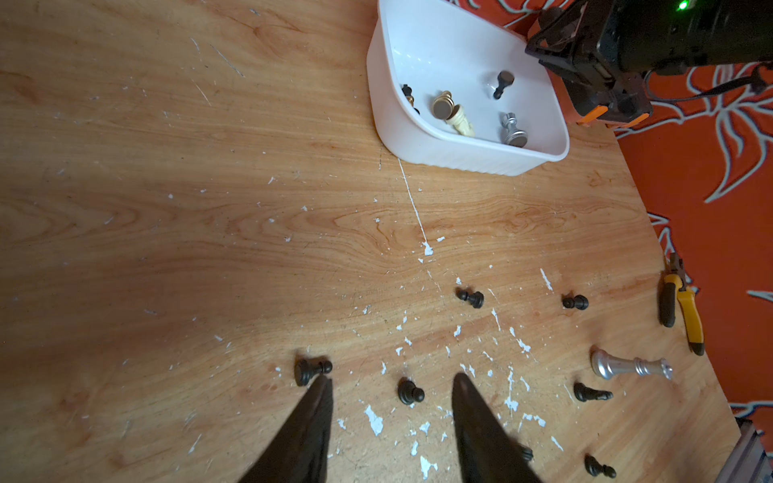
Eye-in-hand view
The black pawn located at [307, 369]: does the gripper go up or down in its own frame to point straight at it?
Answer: down
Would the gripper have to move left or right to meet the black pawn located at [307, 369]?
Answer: left
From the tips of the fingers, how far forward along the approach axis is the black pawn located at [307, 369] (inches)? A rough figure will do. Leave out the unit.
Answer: 2
